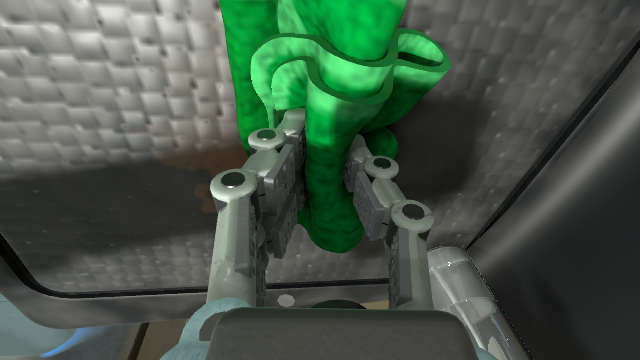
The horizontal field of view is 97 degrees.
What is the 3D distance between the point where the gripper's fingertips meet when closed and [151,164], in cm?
10.3

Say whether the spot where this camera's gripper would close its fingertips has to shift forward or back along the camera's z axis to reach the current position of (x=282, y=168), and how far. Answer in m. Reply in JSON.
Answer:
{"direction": "back", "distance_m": 0.043}

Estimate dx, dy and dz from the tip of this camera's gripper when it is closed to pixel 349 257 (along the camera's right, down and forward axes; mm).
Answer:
(23, 79, 98)

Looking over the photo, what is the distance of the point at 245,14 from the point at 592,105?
0.682 ft

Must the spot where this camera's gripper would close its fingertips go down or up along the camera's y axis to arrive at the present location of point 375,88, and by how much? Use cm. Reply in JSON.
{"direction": "up", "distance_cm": 2.1}

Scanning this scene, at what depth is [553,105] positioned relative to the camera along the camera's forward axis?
170 mm

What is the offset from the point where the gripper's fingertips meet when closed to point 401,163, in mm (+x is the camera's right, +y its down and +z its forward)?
(51, 1, 40)

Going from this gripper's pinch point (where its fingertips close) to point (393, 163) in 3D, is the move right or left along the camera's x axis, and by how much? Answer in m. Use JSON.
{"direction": "right", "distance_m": 0.030}

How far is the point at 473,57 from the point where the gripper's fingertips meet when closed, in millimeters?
92

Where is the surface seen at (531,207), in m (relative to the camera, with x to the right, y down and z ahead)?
(0.166, 0.022, 0.222)

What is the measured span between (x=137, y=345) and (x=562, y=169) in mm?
1091

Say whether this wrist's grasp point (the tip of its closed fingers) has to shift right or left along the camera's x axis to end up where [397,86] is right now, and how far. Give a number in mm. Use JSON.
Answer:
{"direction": "right", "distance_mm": 32}

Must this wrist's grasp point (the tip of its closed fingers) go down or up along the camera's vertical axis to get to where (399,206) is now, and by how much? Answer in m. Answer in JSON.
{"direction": "down", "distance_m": 0.022}

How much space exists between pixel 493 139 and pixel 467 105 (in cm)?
3.5

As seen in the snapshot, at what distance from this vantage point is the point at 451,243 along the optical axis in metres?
0.247

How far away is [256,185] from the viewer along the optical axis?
9.3cm

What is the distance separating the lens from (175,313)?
26.8cm

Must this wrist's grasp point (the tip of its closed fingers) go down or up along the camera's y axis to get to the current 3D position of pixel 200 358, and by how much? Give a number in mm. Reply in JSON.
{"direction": "down", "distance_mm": 43}

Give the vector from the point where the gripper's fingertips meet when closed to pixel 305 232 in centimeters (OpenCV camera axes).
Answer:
(-1.4, 5.2, 7.2)

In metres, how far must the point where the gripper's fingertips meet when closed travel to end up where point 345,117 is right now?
0.045
